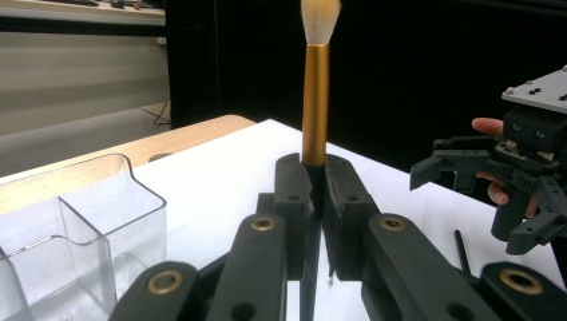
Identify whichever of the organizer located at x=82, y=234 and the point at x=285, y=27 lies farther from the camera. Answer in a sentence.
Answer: The point at x=285, y=27 lies farther out.
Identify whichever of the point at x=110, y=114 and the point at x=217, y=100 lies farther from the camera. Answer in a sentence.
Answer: The point at x=110, y=114 lies farther out.
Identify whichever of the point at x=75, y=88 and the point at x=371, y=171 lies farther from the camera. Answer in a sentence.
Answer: The point at x=75, y=88 lies farther out.
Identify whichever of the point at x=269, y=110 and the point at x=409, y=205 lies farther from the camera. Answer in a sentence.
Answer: The point at x=269, y=110 lies farther out.
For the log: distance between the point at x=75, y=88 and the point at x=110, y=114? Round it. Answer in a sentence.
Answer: I get 0.5m.
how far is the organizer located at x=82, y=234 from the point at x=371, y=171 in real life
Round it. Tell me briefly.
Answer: roughly 0.4m
